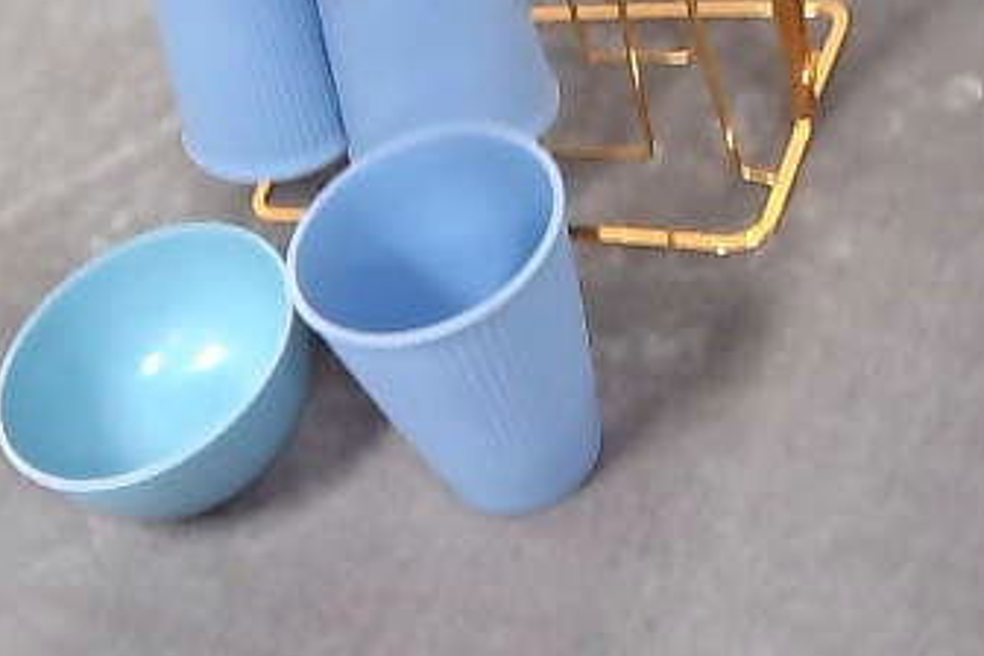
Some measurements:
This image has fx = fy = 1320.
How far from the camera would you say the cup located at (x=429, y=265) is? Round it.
The cup located at (x=429, y=265) sits about 42 cm away.
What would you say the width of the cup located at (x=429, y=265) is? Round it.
7 cm
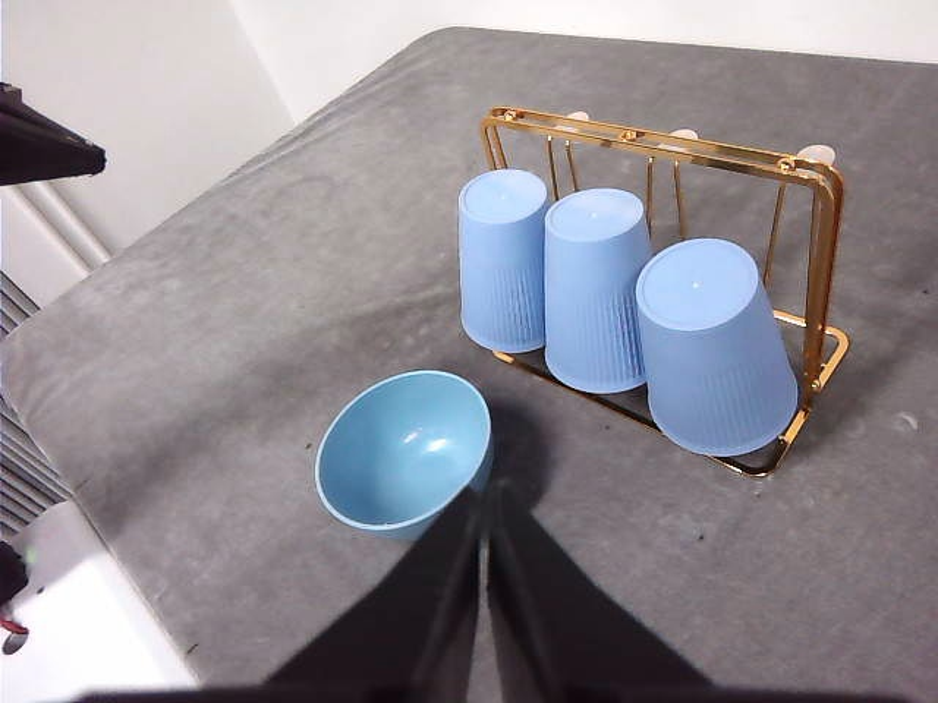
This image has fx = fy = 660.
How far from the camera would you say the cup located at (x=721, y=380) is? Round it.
The cup located at (x=721, y=380) sits about 32 cm away.
